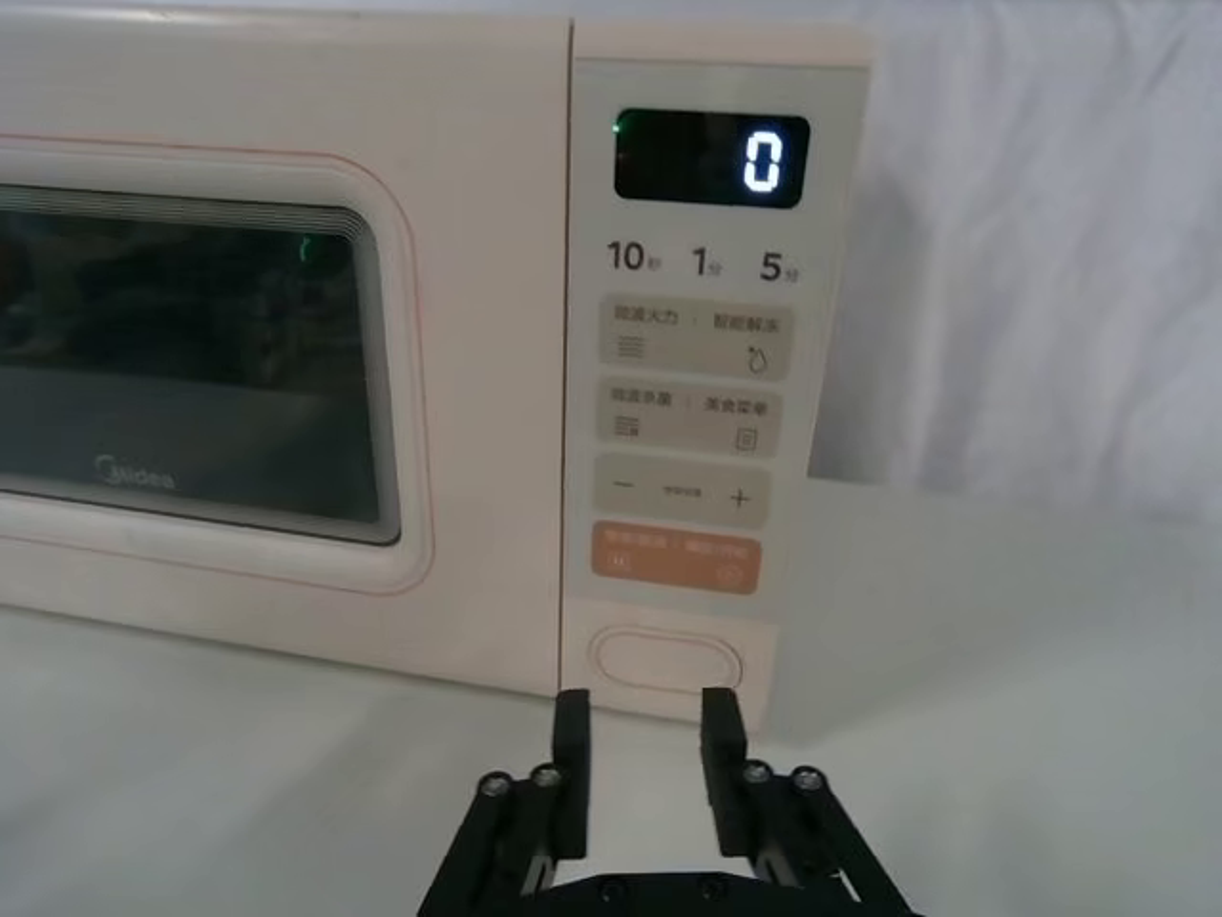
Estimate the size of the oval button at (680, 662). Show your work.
True span ≈ 5.8 cm
Edges: (590, 651), (741, 670)
Apparent span = sqrt((741 - 590)^2 + (670 - 651)^2) = 152 px
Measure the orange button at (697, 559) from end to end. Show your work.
True span ≈ 5.9 cm
Edges: (593, 546), (759, 568)
Apparent span = sqrt((759 - 593)^2 + (568 - 546)^2) = 167 px
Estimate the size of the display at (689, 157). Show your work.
True span ≈ 5.2 cm
Edges: (618, 154), (805, 163)
Apparent span = sqrt((805 - 618)^2 + (163 - 154)^2) = 187 px
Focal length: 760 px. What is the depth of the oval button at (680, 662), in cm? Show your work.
Distance = focal length * true span / apparent span = 760 * 5.8 / 152 = 29.0 cm
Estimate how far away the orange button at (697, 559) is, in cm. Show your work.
Distance = focal length * true span / apparent span = 760 * 5.9 / 167 = 26.9 cm
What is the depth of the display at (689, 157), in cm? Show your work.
Distance = focal length * true span / apparent span = 760 * 5.2 / 187 = 21.1 cm
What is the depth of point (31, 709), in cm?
30.1
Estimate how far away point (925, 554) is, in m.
0.440
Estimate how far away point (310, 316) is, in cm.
25.7
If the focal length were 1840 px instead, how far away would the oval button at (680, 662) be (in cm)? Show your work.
Distance = focal length * true span / apparent span = 1840 * 5.8 / 152 = 70.2 cm
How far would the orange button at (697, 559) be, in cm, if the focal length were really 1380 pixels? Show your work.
Distance = focal length * true span / apparent span = 1380 * 5.9 / 167 = 48.8 cm
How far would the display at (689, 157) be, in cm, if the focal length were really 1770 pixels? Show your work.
Distance = focal length * true span / apparent span = 1770 * 5.2 / 187 = 49.2 cm
